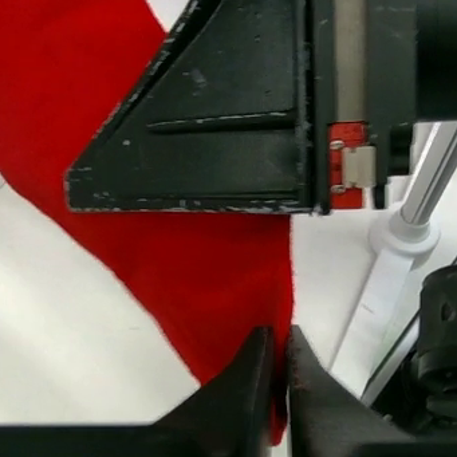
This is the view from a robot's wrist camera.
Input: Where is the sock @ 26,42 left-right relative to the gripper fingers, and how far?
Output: 0.082 m to the left, roughly.
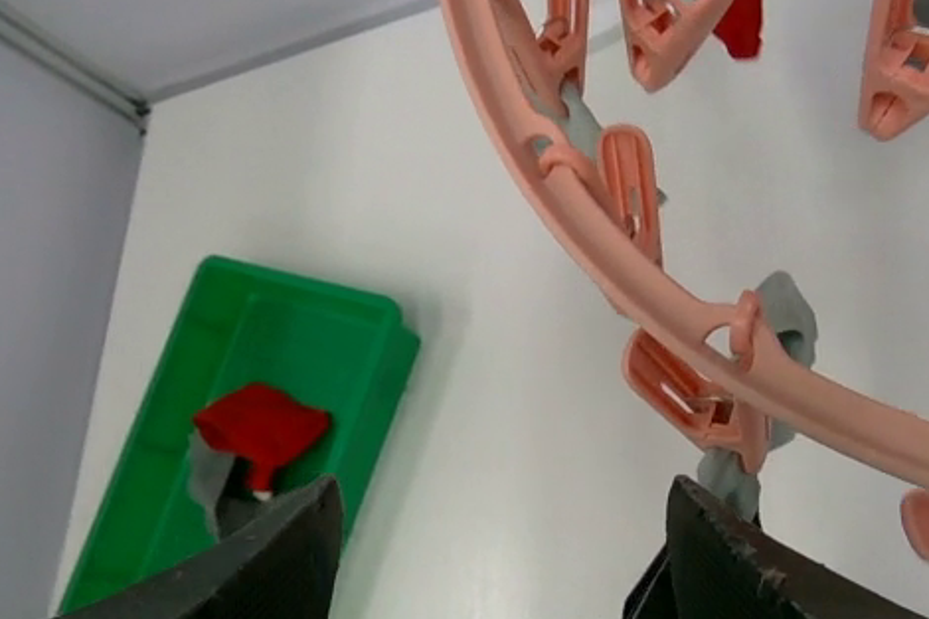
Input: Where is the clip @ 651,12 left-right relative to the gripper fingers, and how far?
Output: 0.041 m to the right, roughly.
